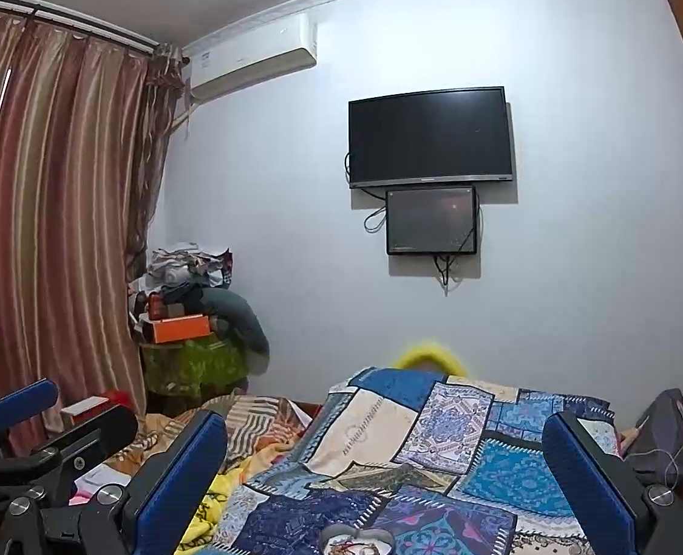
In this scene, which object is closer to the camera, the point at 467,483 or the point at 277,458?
the point at 467,483

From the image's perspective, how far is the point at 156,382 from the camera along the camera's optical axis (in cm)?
174.5

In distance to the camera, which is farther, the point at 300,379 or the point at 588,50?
the point at 300,379

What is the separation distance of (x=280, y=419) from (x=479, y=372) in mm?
913

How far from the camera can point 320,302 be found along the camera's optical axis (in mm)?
1861

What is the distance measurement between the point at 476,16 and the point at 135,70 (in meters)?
2.03

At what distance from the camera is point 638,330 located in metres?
1.24

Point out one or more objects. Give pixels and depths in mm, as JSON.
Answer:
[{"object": "grey bag", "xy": [660, 430], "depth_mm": 1023}]

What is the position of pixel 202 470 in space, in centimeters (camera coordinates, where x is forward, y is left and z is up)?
(9.8, 4.4, -5.7)

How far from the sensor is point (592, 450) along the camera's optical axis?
0.08m

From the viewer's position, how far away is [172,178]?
2.25m

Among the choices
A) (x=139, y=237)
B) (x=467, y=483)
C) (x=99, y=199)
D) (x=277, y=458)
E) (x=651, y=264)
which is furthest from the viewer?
(x=139, y=237)

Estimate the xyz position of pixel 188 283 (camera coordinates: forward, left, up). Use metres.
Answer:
(1.769, 0.766, -0.017)

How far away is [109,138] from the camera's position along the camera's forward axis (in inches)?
70.15

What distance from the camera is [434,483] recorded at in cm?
57.0

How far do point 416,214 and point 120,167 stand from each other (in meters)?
1.70

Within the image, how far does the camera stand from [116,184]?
1.84m

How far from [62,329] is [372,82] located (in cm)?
198.0
